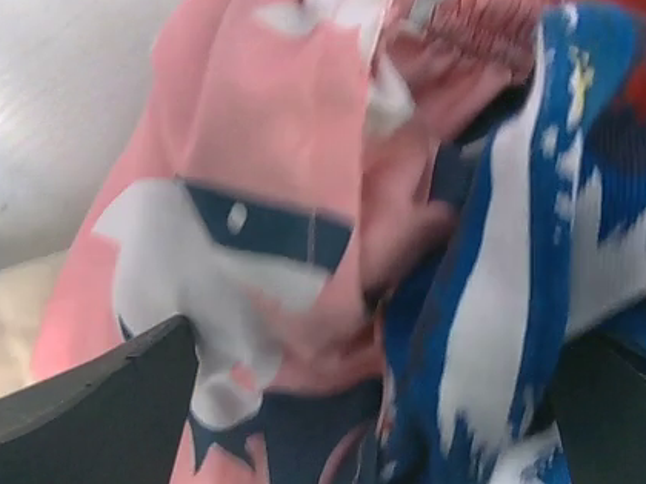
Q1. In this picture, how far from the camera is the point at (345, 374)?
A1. The camera is 5.8 inches from the point at (345, 374).

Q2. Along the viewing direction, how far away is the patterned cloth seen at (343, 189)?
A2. It's roughly 4.7 inches from the lens.

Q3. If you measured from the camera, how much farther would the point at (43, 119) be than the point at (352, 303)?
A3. That's about 2.7 inches.

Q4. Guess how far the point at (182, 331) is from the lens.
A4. That's 5.6 inches.

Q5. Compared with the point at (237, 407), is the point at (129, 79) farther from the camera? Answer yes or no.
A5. Yes

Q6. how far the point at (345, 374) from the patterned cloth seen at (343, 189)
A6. That's roughly 2.0 inches.

